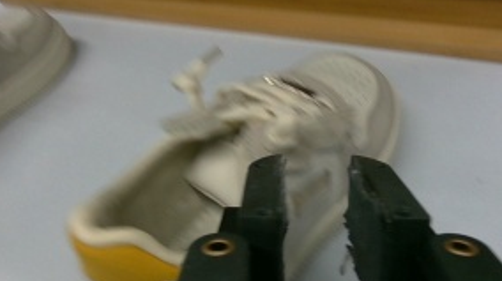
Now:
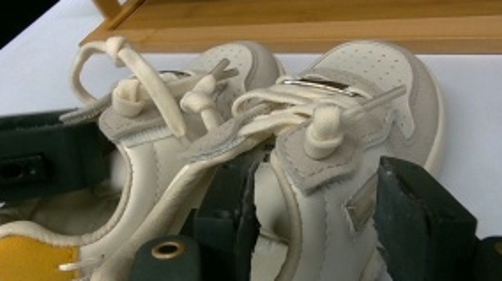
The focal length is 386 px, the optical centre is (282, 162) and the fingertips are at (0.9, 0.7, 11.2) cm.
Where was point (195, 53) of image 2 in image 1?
[104, 18]
